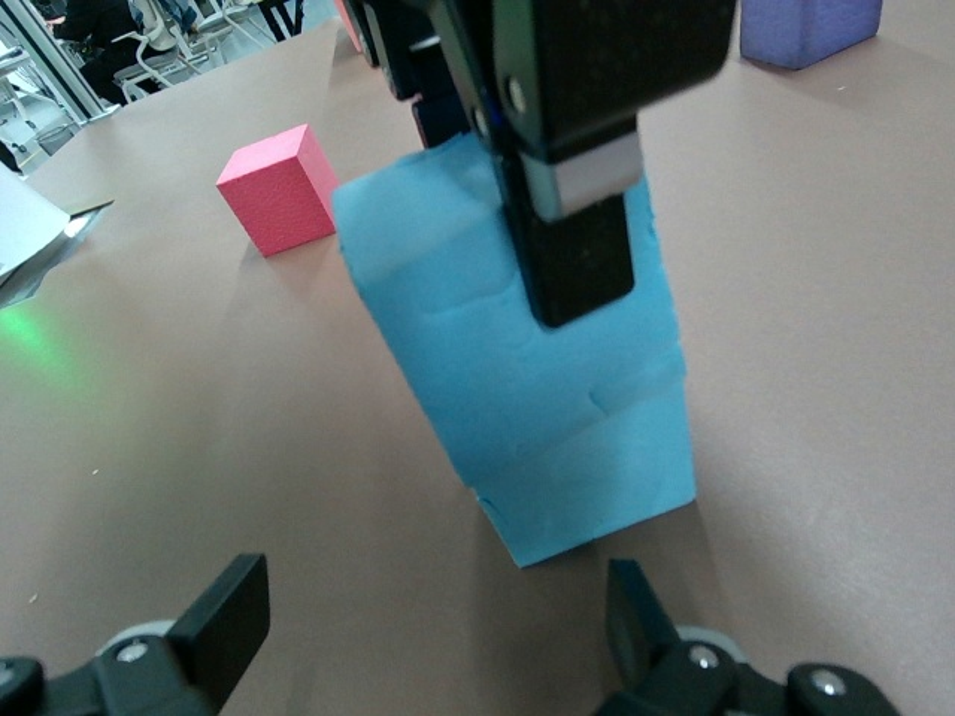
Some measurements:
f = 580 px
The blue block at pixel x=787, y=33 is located 0.39 meters from the end effector's fingertips.
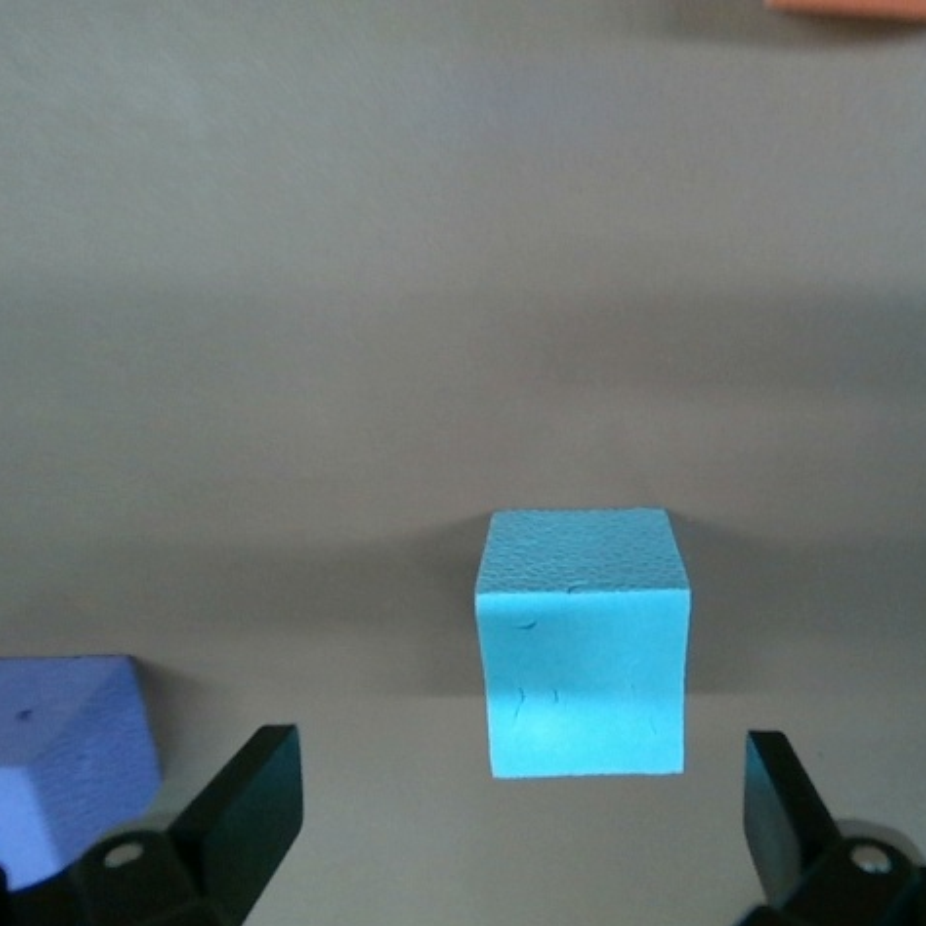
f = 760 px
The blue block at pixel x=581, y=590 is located 0.05 meters from the end effector's fingertips.
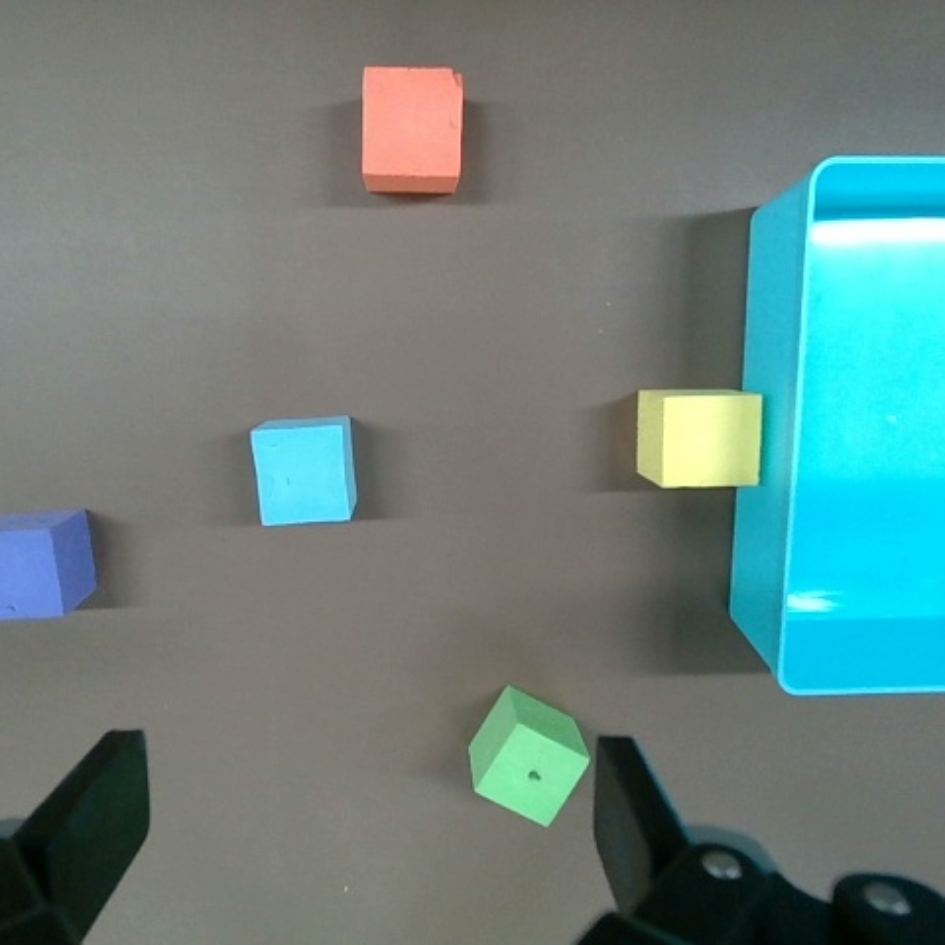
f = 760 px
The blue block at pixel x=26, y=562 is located 0.42 meters from the end effector's fingertips.
